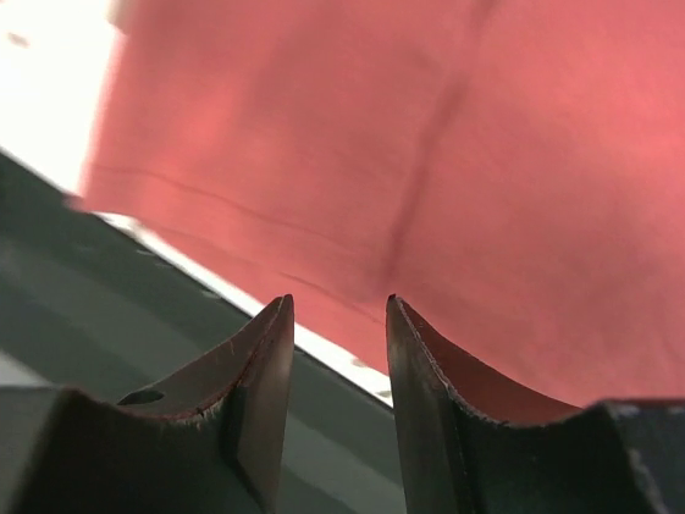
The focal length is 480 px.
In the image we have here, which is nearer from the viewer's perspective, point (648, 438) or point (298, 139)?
point (648, 438)

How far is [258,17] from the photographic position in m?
0.177

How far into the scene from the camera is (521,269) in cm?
19.0

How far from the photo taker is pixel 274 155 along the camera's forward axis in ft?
0.639

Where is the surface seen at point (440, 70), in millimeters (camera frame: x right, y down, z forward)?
(35, -67, 170)

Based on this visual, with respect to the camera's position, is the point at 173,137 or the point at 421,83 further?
the point at 173,137

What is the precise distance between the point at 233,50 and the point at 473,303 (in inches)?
5.45

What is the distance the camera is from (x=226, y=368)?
8.9 centimetres

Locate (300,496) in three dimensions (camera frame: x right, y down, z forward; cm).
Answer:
(-2.2, 12.7, 25.4)

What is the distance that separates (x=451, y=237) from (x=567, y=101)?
6.3 centimetres

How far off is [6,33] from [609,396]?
0.297 m

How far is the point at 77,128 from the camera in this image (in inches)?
8.28

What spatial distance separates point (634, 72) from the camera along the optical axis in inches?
6.19

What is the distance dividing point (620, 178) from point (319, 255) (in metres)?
0.119

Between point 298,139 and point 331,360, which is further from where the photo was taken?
point 331,360

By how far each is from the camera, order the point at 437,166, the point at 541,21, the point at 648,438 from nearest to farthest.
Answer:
1. the point at 648,438
2. the point at 541,21
3. the point at 437,166

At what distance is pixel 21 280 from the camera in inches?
9.62

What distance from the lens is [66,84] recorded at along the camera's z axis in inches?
8.02

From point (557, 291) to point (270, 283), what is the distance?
0.396ft

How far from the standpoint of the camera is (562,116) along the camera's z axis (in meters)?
0.167

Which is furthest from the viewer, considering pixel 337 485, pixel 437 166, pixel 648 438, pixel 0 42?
pixel 337 485

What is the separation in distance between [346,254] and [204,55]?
0.097 meters

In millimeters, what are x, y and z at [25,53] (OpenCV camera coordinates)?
(-136, -87, 202)
